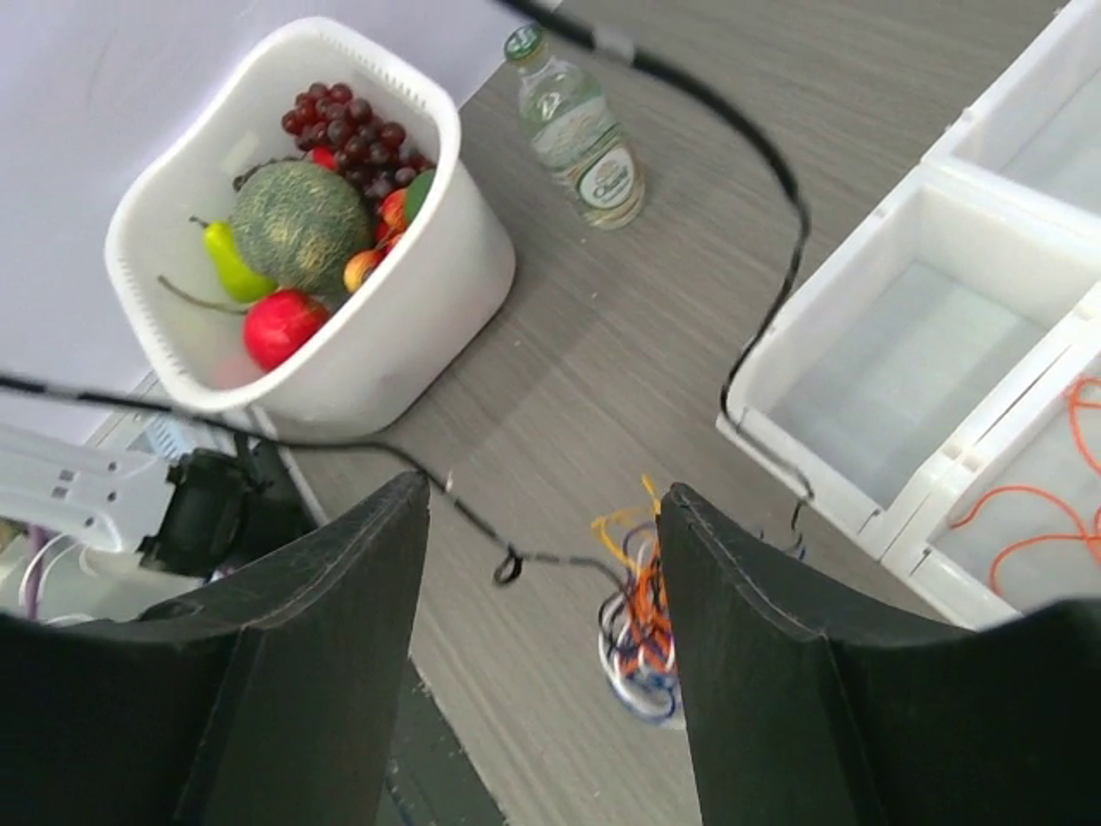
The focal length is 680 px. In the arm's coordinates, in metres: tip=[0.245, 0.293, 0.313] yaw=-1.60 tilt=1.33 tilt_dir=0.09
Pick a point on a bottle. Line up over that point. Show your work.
Bottle: pixel (572, 128)
Where the gripper would land: (761, 635)
Offset right in the image ~ -0.069 m
Offset up in the image ~ 0.321 m
Image right, in the arm's axes = (cos(yaw), sin(yaw)) = (cos(-1.60), sin(-1.60)) = (-0.029, -1.000)
Image up, in the arm's axes = (-sin(yaw), cos(yaw)) = (1.000, -0.029)
Move = offset right * image right + offset up * image up = -0.069 * (-0.029, -1.000) + 0.321 * (1.000, -0.029) = (0.323, 0.060) m
Target = tip + move = (0.245, 0.293) + (0.323, 0.060) = (0.568, 0.353) m
Length of the move = sqrt(0.323**2 + 0.060**2) = 0.329 m
Lined up before moving (within 0.02 m)? 0.329 >= 0.02, so no
